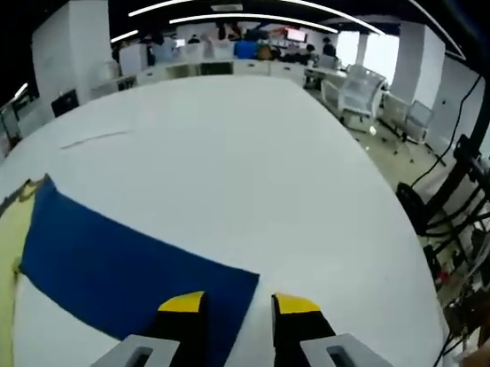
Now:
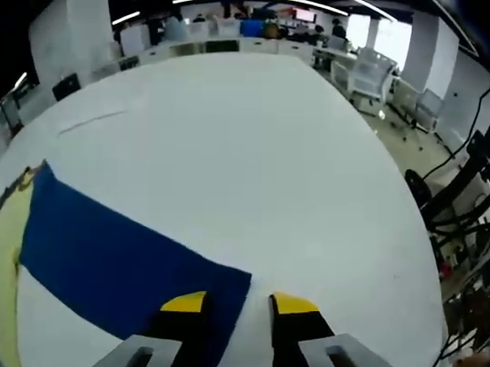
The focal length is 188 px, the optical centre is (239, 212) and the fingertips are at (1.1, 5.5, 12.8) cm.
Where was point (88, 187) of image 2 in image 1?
[89, 200]
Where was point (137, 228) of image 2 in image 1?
[139, 236]
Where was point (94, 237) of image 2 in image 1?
[96, 245]
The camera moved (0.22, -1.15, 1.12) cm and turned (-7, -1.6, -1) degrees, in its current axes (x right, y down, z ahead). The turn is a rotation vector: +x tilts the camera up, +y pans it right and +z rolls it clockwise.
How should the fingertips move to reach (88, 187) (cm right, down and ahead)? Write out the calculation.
Match in image 1: (89, 200)
Lens distortion: too large to triangulate
Depth ~ 17.6 cm
Right of the camera ~ -18.8 cm
Down from the camera ~ -3.1 cm
From the fingertips = (right, down, depth) - fingertips = (-18.8, -3.1, 17.6) - (1.1, 5.5, 12.8) = (-19.9, -8.6, 4.8) cm
If I closed now, would that point be between the fingertips? no
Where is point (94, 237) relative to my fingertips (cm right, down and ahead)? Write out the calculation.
Match in image 1: (96, 245)
Lens distortion: too large to triangulate
Depth ~ 13.9 cm
Right of the camera ~ -13.8 cm
Down from the camera ~ 2.4 cm
From the fingertips = (right, down, depth) - fingertips = (-13.8, 2.4, 13.9) - (1.1, 5.5, 12.8) = (-14.9, -3.1, 1.1) cm
If I closed now, would that point be between the fingertips? no
